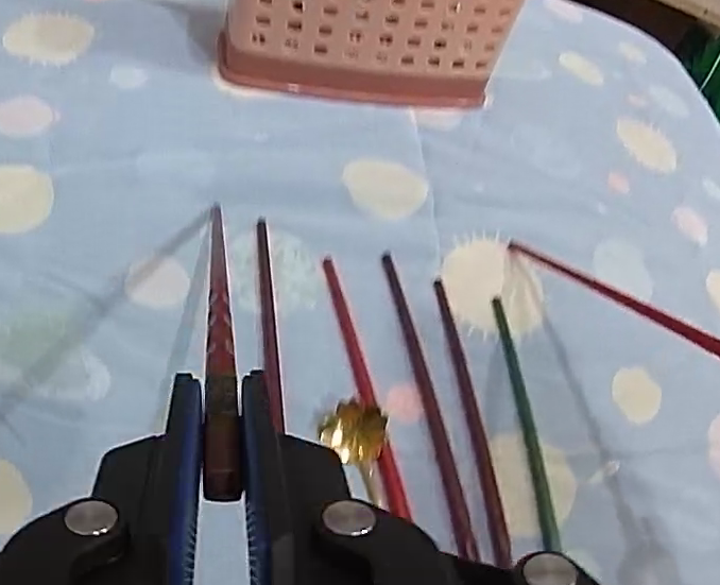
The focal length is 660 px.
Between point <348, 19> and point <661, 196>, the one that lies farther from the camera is point <661, 196>.
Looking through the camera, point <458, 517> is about 27 cm away.
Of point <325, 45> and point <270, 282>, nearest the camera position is point <270, 282>.
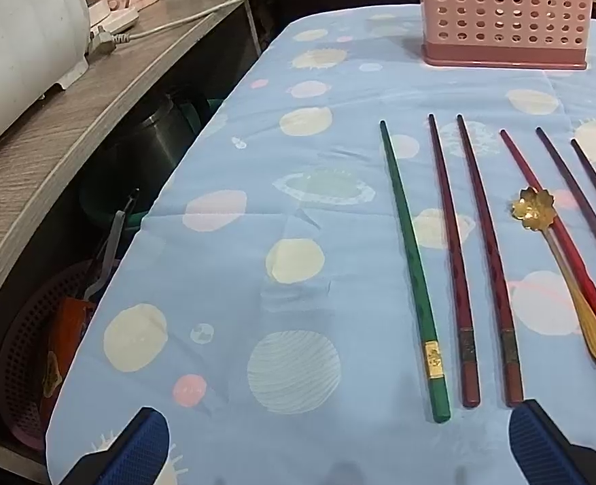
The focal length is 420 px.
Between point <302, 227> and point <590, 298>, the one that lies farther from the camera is point <302, 227>.
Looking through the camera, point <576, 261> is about 20 cm away.
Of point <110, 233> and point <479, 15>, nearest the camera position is point <479, 15>.
